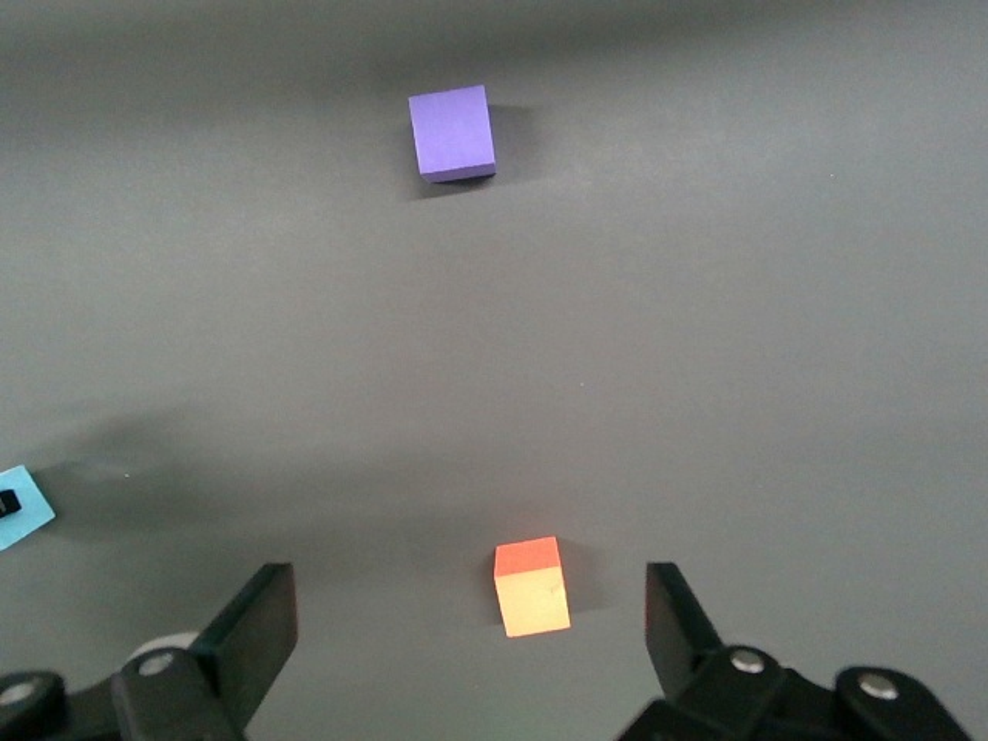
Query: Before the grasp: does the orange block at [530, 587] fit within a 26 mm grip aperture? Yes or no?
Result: no
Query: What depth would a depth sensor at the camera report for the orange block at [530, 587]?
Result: Its depth is about 537 mm.
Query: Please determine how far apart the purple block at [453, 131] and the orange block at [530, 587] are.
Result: I'd say 396 mm.
